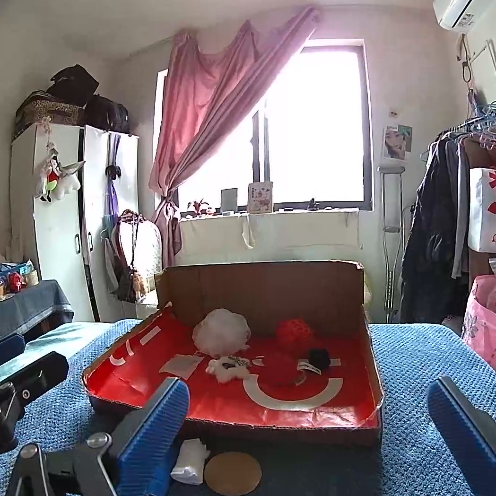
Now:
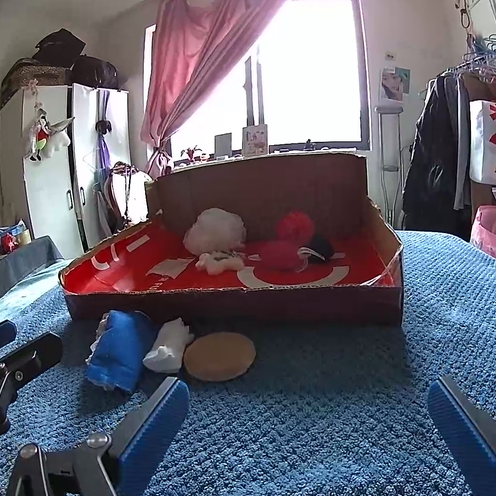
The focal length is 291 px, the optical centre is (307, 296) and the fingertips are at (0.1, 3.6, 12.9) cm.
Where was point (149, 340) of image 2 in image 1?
[173, 456]
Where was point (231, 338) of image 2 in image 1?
[242, 459]
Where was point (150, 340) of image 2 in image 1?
[173, 456]
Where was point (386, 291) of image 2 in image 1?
[368, 430]
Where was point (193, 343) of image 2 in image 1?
[210, 460]
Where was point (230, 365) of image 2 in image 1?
[242, 486]
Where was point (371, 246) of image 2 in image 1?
[363, 359]
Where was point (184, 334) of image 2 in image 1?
[203, 452]
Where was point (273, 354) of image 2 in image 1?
[275, 475]
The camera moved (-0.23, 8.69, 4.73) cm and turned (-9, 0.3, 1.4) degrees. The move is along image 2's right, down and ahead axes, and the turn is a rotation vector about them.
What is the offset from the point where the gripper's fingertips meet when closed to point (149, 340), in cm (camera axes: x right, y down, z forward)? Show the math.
Match in image 1: (173, 456)
Lens distortion: too large to triangulate
Depth by eye ≈ 21.1 cm
Right of the camera ≈ -13.0 cm
Down from the camera ≈ 3.6 cm
From the fingertips = (right, down, depth) - fingertips = (-13.0, 3.6, 21.1) - (0.1, 3.6, 12.9) = (-13.1, 0.0, 8.2) cm
Would the fingertips close on that exact spot? no
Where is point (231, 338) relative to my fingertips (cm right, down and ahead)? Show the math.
Match in image 1: (242, 459)
Lens distortion: too large to triangulate
Depth by eye ≈ 22.4 cm
Right of the camera ≈ -6.0 cm
Down from the camera ≈ 3.3 cm
From the fingertips = (right, down, depth) - fingertips = (-6.0, 3.3, 22.4) - (0.1, 3.6, 12.9) = (-6.1, -0.3, 9.5) cm
Would the fingertips close on that exact spot? no
